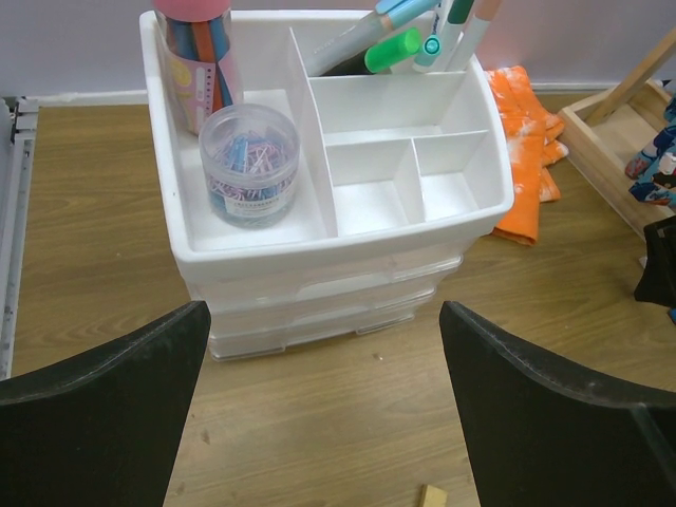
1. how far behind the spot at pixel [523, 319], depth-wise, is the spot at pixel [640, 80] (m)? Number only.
0.128
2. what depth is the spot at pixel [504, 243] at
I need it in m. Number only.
0.569
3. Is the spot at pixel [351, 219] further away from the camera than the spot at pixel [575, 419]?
Yep.
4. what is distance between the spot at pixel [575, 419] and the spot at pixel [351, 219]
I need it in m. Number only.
0.236
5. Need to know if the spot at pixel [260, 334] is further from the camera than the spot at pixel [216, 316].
Yep.
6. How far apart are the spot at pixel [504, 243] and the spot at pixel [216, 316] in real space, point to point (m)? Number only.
0.410
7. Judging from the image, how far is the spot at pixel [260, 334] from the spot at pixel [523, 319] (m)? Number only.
0.333
